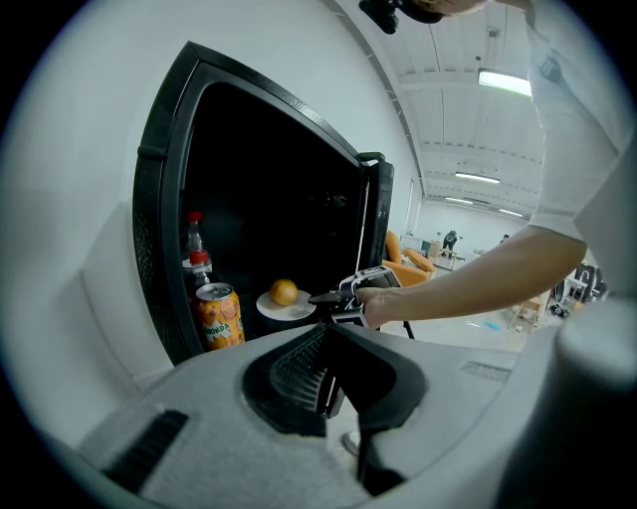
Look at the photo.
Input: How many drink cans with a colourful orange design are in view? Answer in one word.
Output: One
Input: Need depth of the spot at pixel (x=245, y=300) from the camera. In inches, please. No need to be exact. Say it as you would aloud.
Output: Sixteen inches.
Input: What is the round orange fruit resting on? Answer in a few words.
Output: A white round plate
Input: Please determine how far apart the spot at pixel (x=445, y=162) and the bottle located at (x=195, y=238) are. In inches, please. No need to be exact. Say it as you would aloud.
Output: One hundred seventy-eight inches.
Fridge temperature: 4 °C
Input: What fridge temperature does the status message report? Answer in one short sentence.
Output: The fridge temperature is 4 °C.
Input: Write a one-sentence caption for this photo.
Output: A person's arm reaches with a gripper towards an orange beside drinks in an open black fridge.
